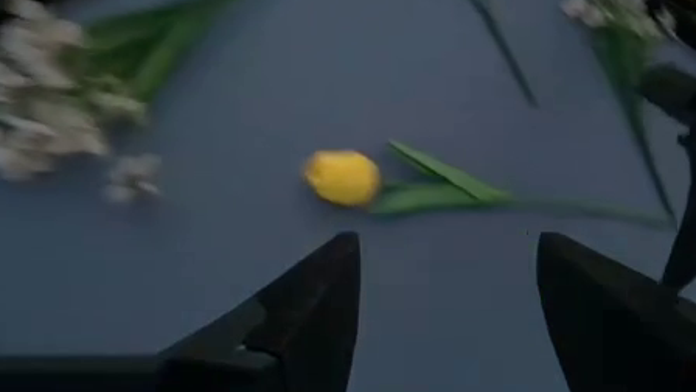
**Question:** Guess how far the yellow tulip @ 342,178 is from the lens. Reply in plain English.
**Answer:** 32.6 cm or so.

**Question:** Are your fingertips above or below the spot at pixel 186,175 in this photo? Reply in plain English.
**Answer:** In the photo, the fingertips are below the spot at pixel 186,175.

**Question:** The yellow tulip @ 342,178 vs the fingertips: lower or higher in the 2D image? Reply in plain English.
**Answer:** In the 2D image, the yellow tulip @ 342,178 appears higher than the fingertips.

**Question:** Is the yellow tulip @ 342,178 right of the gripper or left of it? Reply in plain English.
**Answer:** It's left for the yellow tulip @ 342,178.

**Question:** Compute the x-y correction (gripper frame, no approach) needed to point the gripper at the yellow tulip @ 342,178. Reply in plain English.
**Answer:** Move 5.3 cm left and 6.0 cm down.

